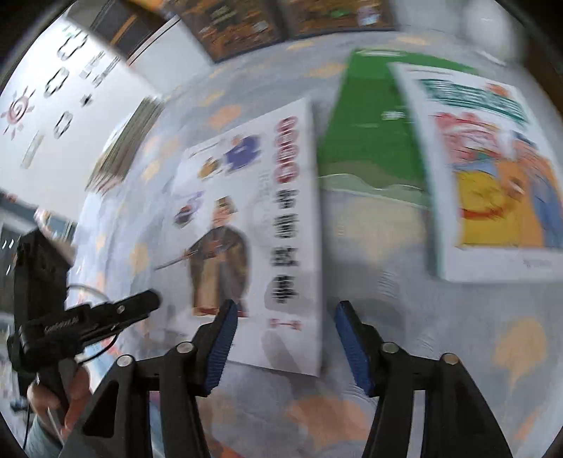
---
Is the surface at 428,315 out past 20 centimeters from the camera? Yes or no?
No.
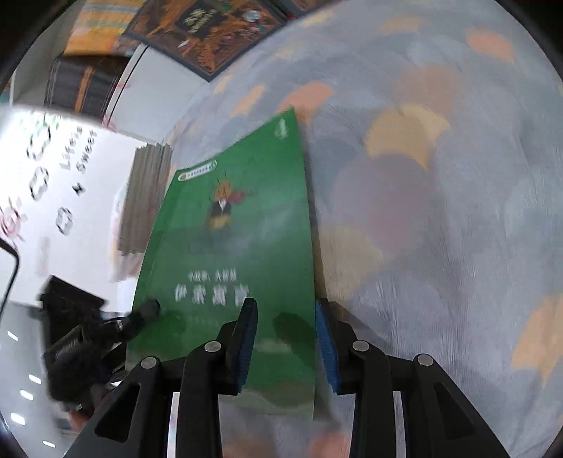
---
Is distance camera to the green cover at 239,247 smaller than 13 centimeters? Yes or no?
No.
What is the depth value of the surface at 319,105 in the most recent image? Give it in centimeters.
15.4 centimeters.
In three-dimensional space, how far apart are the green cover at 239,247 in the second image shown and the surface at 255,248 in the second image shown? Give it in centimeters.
1.8 centimeters.
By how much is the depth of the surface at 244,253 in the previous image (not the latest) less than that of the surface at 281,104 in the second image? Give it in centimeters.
2.6 centimeters.
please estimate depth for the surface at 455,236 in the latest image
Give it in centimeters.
8.6 centimeters.
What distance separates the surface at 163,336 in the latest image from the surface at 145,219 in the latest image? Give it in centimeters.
20.4 centimeters.
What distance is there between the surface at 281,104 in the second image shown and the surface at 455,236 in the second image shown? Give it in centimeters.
19.2 centimeters.
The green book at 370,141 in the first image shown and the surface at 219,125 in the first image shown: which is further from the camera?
The surface at 219,125 in the first image shown.
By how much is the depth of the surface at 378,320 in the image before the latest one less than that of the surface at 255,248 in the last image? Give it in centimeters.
5.2 centimeters.
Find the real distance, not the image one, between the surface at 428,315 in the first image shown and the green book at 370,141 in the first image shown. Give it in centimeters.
12.4 centimeters.
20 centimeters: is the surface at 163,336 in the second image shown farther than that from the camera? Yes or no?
No.
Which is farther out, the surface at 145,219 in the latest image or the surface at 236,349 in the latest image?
The surface at 145,219 in the latest image.
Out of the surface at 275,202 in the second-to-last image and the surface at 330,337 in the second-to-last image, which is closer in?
The surface at 330,337 in the second-to-last image.
